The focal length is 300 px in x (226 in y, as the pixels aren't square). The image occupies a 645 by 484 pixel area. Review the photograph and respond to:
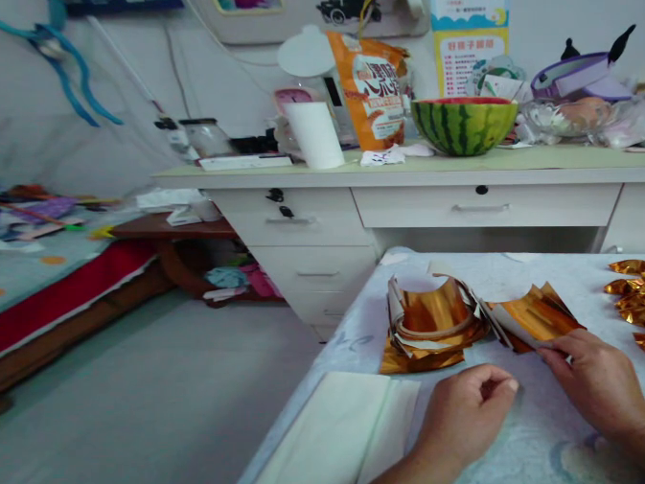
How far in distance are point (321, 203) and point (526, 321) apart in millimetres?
491

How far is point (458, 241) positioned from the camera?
997mm

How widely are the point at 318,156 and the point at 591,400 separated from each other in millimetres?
622

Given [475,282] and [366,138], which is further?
[366,138]

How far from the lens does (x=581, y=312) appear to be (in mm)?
325

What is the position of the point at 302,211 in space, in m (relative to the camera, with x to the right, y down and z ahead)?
(-0.034, -0.081, 0.698)

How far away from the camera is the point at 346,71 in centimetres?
66.1

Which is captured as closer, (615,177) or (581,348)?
(581,348)

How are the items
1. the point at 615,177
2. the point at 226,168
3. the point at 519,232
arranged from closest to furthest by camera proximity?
the point at 615,177 → the point at 226,168 → the point at 519,232

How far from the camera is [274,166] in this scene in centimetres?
68.8

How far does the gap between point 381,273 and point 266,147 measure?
0.524 m

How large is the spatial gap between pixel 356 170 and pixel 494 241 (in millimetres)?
612

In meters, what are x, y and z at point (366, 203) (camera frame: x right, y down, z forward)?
(0.083, -0.103, 0.626)

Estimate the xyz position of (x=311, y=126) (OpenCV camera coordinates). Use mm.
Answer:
(-11, -263, 596)

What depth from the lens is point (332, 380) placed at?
36.3 centimetres

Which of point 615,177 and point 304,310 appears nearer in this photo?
point 615,177

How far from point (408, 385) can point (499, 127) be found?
0.556 m

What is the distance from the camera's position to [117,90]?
4.708 ft

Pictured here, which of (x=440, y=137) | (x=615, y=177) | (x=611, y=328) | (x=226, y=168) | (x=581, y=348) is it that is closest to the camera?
(x=581, y=348)

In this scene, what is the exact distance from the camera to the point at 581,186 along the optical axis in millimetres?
407

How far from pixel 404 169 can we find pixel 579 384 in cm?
51.2

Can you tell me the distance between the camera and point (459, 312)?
0.351 meters

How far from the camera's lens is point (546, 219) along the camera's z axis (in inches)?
18.61
